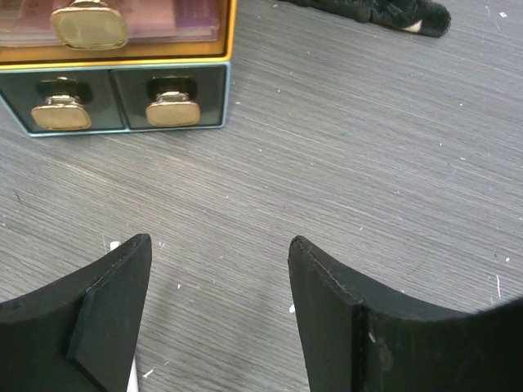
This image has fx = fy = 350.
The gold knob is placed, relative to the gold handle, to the left in this shot.
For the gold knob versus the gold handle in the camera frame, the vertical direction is up.
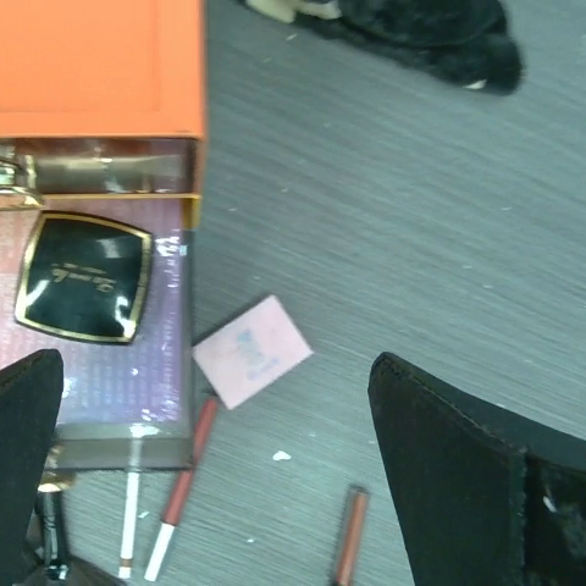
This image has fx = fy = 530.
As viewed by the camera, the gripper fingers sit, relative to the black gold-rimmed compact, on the right.
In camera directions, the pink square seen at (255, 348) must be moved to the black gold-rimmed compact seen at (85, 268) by 9.4 centimetres to the left, 5.1 centimetres up and 10.6 centimetres back.
